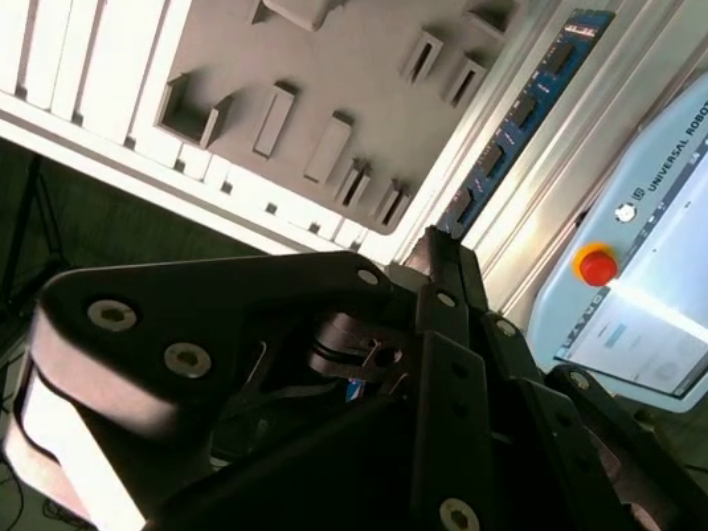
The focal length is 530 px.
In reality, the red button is three centimetres wide.
